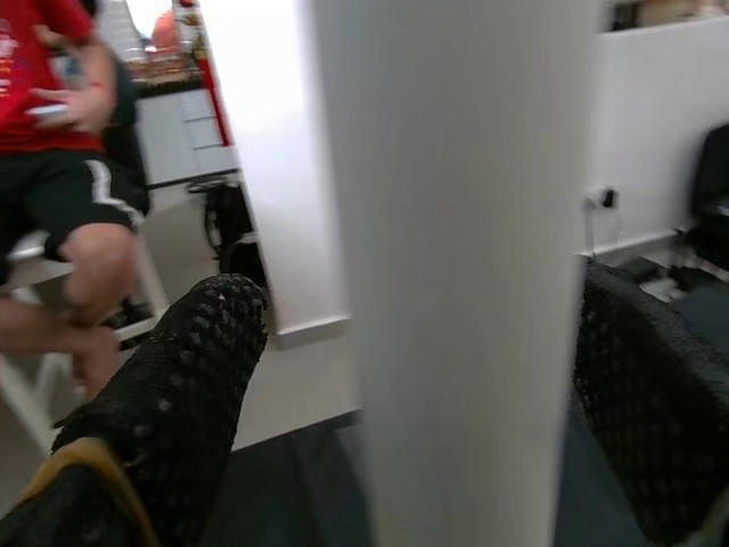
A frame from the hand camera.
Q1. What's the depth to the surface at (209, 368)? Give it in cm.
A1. 7.2

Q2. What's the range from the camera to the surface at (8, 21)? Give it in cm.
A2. 87.9

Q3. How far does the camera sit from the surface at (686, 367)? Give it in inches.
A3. 2.4

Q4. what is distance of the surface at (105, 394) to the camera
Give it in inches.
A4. 2.5

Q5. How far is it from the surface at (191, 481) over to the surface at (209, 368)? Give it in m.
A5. 0.016

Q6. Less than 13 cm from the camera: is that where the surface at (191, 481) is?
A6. Yes

